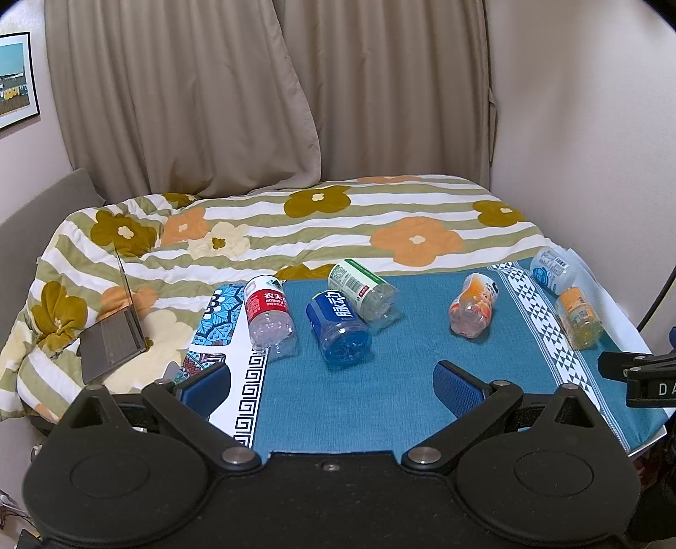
> Next, the distance between pixel <85, 416> and pixel <394, 120>. Answer in m.
Approximately 1.584 meters
> Pixel <480, 74> — depth, in m?
Approximately 1.123 meters
> Calculate the distance from pixel <205, 437> to pixel <97, 338>. Answer in m.
Approximately 0.952 meters
